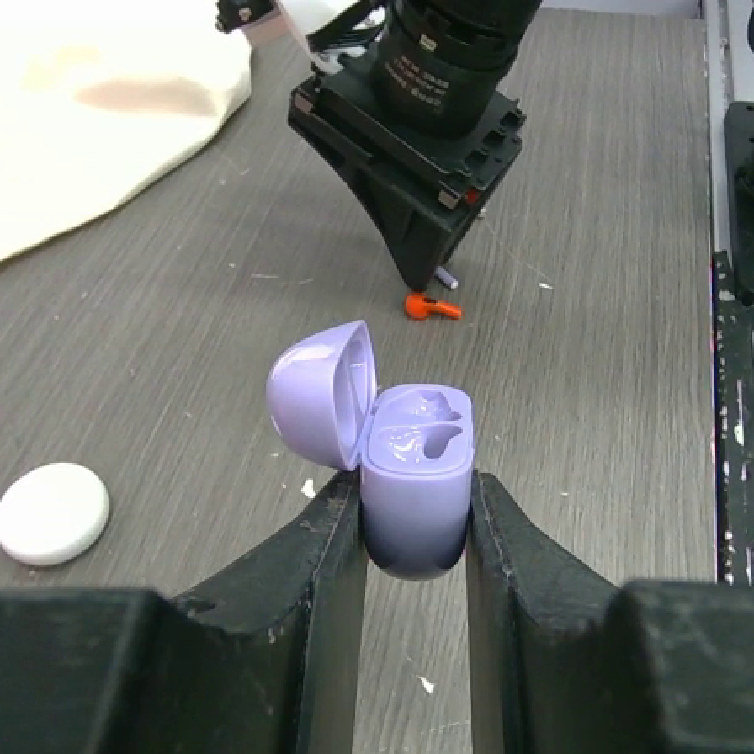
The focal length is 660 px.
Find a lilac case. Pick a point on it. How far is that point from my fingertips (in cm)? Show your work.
Where the fingertips would meet: at (411, 481), depth ~ 14.9 cm
Lilac case: at (408, 436), depth ~ 11.9 cm
Forward = object depth - fingertip depth = 11.9 - 14.9 = -3.0 cm
Right of the fingertips ~ 0.0 cm
Down from the fingertips ~ -1.2 cm
Straight-line distance = sqrt(forward**2 + right**2 + down**2) = sqrt((-3.0)**2 + 0.0**2 + (-1.2)**2) = 3.2 cm
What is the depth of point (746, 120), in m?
0.47
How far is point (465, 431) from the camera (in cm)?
12.3
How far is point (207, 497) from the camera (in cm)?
31.9
